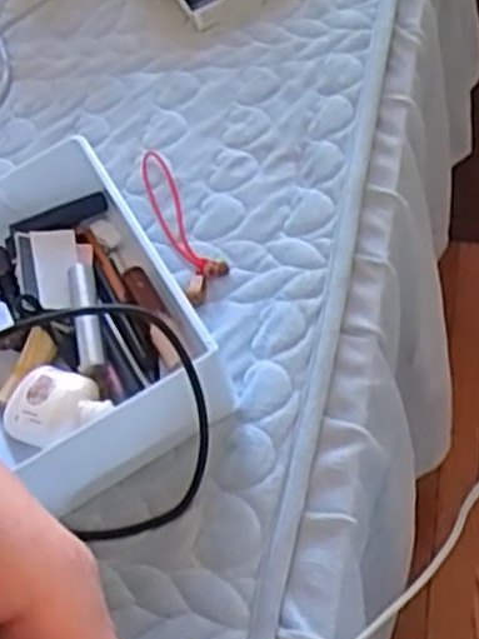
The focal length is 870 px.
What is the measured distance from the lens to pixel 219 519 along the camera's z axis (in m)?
0.486

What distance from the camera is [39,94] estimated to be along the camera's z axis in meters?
0.742

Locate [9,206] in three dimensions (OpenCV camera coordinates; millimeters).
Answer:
(-160, -78, 604)

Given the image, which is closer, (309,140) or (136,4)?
(309,140)

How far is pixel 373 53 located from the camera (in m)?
0.660

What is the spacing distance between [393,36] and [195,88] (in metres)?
0.160

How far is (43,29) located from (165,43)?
0.416ft

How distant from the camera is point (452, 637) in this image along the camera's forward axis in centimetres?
85.2

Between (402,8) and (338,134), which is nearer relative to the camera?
(338,134)

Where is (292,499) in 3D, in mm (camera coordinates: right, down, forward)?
(29, 99, 487)

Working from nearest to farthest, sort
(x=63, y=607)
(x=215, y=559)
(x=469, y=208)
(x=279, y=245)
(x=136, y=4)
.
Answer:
1. (x=63, y=607)
2. (x=215, y=559)
3. (x=279, y=245)
4. (x=136, y=4)
5. (x=469, y=208)

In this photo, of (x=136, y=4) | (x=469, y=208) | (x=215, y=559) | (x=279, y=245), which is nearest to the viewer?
(x=215, y=559)

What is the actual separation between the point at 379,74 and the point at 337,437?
29.6 cm

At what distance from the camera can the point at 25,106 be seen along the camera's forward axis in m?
0.738

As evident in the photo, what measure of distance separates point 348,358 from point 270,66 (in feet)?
0.891

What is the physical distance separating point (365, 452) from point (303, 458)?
0.038 m

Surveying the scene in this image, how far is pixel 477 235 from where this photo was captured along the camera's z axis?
3.641ft

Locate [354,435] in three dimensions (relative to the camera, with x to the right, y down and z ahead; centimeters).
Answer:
(6.6, 6.7, 50.5)

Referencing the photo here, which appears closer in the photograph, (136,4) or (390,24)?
(390,24)

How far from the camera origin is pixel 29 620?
0.187m

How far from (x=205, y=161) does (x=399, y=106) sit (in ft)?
0.485

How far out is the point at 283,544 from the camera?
476 mm

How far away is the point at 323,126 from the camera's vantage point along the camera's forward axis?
0.629 m
